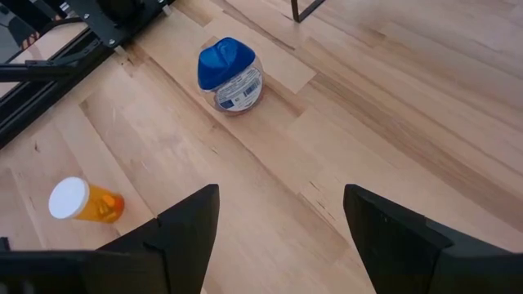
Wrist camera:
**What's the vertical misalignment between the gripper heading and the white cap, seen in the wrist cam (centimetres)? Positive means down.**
8.8

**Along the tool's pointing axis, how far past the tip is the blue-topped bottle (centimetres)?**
18.9

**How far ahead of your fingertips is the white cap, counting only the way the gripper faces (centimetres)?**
15.0

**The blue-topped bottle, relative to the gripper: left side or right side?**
left

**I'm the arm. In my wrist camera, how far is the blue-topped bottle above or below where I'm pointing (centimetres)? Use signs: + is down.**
-4.1

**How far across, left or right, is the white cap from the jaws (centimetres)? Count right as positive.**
-21.2

